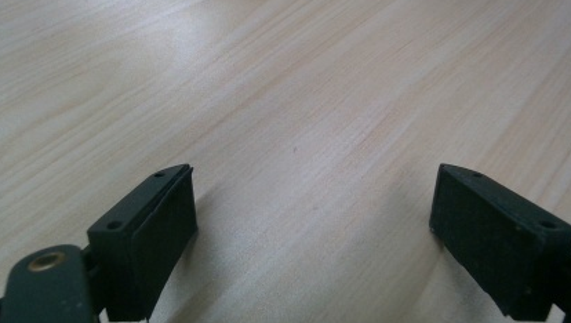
Guess how far the point at (502, 220) is from the lens.
Answer:
2.6 inches.
Is the point at (400, 307) further back in the scene than the point at (431, 60)? Return a boolean.
Answer:
False
Which one's nearer, the point at (287, 213) or the point at (181, 198)?
Answer:
The point at (181, 198).
How far does the point at (439, 131) lie from the point of view of this shot?
Answer:
4.8 inches.
Range to the point at (239, 153)?
Answer:
4.6 inches.
How distant is the point at (400, 307) from the point at (239, 153)?
Answer:
3.0 inches.
